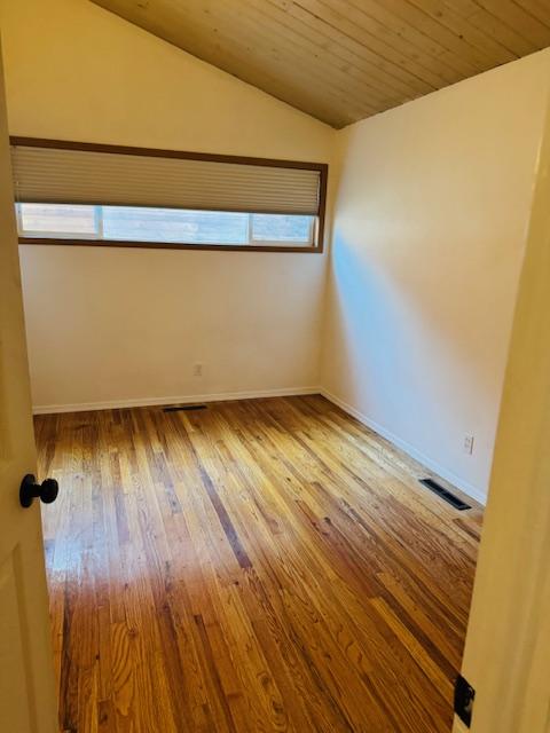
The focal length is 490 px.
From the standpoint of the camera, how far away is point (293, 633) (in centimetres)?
193

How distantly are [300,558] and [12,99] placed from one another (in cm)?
370

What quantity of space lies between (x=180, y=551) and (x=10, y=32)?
3.71 m

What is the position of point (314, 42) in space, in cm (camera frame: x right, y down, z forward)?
(25, -204, 311)

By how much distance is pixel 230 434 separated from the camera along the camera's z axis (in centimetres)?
392

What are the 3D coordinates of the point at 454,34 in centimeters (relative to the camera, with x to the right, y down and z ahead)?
(93, -172, 255)

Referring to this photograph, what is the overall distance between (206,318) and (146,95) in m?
1.84

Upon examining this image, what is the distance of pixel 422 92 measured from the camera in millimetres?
3219

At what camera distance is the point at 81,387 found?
422cm

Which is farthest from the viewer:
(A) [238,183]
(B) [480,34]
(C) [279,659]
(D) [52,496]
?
(A) [238,183]

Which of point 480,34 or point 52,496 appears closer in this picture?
point 52,496

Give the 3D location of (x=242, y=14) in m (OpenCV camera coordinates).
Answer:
(-0.20, -2.20, 3.07)

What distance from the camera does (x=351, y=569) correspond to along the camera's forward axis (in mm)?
2332

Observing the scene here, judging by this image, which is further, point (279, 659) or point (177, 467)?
point (177, 467)

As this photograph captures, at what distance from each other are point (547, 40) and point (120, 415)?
12.4ft

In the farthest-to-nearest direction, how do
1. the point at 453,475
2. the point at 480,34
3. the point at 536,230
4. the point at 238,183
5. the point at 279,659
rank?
the point at 238,183
the point at 453,475
the point at 480,34
the point at 279,659
the point at 536,230

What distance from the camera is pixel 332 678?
174 cm

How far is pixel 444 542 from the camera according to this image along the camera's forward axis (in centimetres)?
259

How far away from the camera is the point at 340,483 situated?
319cm

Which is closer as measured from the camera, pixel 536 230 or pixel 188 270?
pixel 536 230

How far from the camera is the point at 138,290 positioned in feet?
13.8

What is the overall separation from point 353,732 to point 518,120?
2845 mm

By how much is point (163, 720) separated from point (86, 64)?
4102 millimetres
